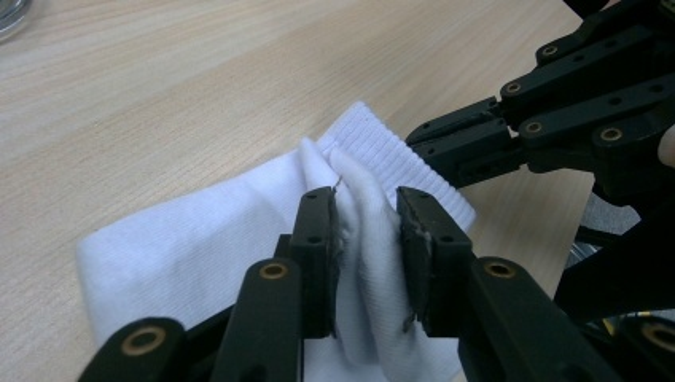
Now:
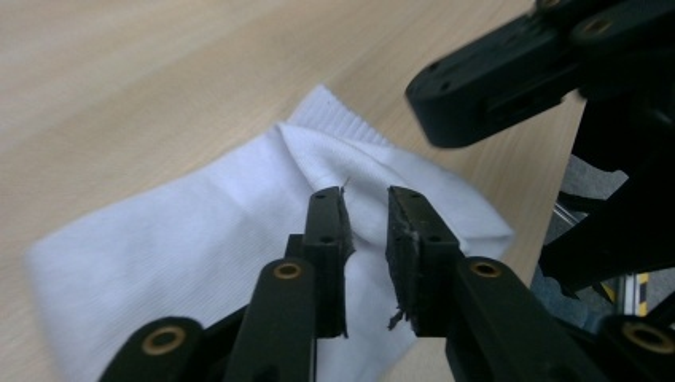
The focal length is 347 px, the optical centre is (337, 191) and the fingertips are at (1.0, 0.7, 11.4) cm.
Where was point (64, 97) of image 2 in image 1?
[112, 92]
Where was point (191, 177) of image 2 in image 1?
[232, 181]
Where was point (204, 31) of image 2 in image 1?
[249, 37]
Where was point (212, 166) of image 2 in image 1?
[251, 172]
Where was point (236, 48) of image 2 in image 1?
[278, 56]
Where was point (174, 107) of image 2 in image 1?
[215, 110]
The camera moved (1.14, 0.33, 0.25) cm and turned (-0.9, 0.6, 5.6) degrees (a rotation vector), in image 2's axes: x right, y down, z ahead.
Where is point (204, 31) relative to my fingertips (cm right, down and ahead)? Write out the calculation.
Match in image 1: (249, 37)
Lens distortion: small
Without the rotation = (249, 37) rotated by (0.9, -0.6, -5.6) degrees = (229, 40)
Disparity in x = 229 - 204 = 25 px
Pixels from centre = 229 - 337 = -108 px
Depth = (focal length * move right - pixels from centre * move ahead) / disparity = (347 * 1.14 - (-108) * 0.25) / 25 = (395.58 - (-27)) / 25 = 422.58 / 25 = 16.9 cm
Right of the camera = (x - centre x) * depth / focal length = (204 - 337) * 16.9 / 347 = -6.5 cm
Down from the camera = (y - centre y) * depth / focal length = (31 - 191) * 16.9 / 347 = -7.8 cm
From the fingertips = (right, down, depth) - fingertips = (-6.5, -7.8, 16.9) - (1.0, 0.7, 11.4) = (-7.5, -8.5, 5.5) cm
Is that point where the fingertips would close? no
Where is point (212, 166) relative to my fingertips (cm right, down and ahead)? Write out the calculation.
Match in image 1: (251, 172)
Lens distortion: small
Without the rotation = (251, 172) rotated by (0.9, -0.6, -5.6) degrees = (245, 175)
Disparity in x = 245 - 212 = 33 px
Pixels from centre = 245 - 337 = -92 px
Depth = (focal length * move right - pixels from centre * move ahead) / disparity = (347 * 1.14 - (-92) * 0.25) / 33 = (395.58 - (-23)) / 33 = 418.58 / 33 = 12.7 cm
Right of the camera = (x - centre x) * depth / focal length = (212 - 337) * 12.7 / 347 = -4.6 cm
Down from the camera = (y - centre y) * depth / focal length = (166 - 191) * 12.7 / 347 = -0.9 cm
From the fingertips = (right, down, depth) - fingertips = (-4.6, -0.9, 12.7) - (1.0, 0.7, 11.4) = (-5.6, -1.6, 1.3) cm
Is that point where the fingertips would close? no
